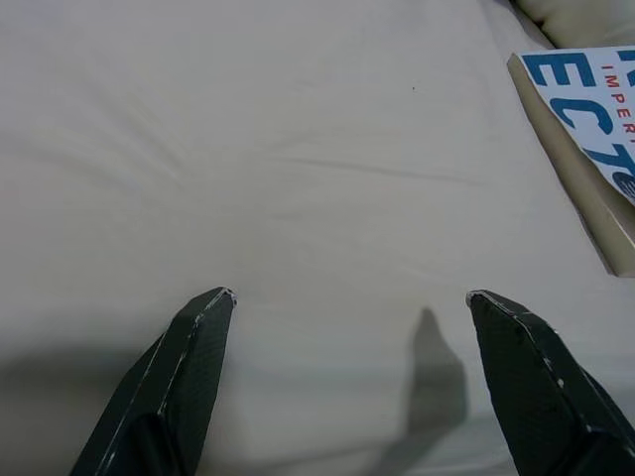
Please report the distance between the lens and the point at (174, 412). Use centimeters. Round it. 7 cm
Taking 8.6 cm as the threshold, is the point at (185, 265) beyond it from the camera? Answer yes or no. yes
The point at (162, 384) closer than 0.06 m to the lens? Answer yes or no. no
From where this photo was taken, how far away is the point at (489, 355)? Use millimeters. 98 mm
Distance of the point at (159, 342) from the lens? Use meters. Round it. 0.08 m
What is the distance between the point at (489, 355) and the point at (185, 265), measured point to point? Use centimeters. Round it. 8 cm
